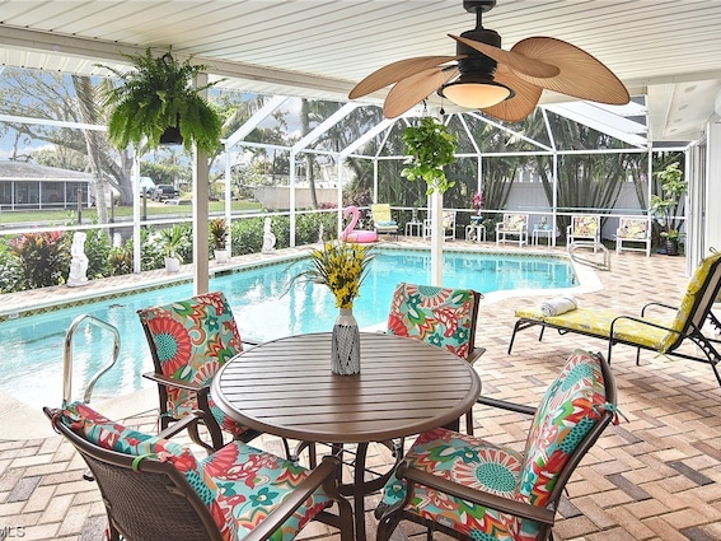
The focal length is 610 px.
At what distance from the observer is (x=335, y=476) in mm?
2041

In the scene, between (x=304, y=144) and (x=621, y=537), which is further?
(x=304, y=144)

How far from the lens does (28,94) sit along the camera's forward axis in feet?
30.9

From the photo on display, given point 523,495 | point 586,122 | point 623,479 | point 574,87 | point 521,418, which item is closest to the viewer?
point 523,495

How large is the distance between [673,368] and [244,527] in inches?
163

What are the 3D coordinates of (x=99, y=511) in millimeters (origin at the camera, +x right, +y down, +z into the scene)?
(-1138, 1049, 2617)

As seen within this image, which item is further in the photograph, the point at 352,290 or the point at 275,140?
the point at 275,140

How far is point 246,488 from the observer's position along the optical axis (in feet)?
6.71

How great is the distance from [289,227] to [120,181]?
3986 millimetres

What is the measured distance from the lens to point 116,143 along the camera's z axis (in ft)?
12.4

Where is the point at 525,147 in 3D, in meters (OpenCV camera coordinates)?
(3.96, -2.96, 14.61)

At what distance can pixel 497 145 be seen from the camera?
14847 millimetres

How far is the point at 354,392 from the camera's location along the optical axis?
2.32 m

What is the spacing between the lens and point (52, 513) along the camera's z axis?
259 cm

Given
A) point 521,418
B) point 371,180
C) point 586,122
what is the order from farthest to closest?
point 371,180 > point 586,122 > point 521,418

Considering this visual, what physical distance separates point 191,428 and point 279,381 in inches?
22.0

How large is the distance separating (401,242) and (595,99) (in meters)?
12.0

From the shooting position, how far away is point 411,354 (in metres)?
2.82

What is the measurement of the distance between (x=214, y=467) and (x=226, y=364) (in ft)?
1.82

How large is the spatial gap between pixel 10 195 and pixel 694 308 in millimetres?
9196

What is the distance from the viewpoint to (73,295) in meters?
8.05

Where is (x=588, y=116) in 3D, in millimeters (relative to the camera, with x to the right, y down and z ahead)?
(4285, -2899, 11508)

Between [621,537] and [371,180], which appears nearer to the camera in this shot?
[621,537]
